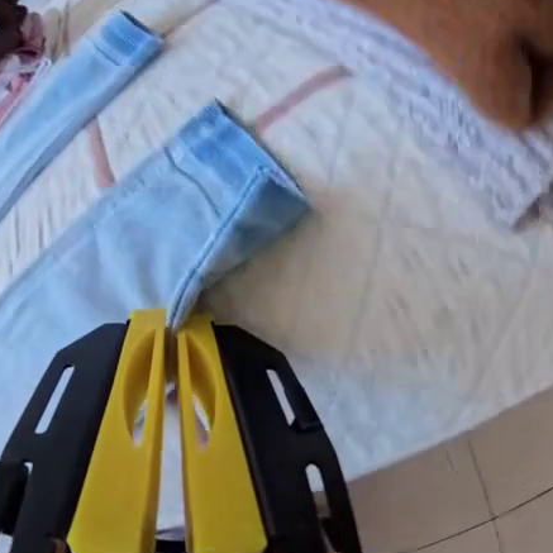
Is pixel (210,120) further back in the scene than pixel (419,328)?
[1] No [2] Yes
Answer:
[2]
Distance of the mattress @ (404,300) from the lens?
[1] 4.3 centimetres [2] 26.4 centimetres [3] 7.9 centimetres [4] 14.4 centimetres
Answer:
[4]
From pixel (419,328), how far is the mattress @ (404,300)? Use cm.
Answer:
1.3 centimetres
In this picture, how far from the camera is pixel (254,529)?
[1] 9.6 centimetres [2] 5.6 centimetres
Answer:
[2]
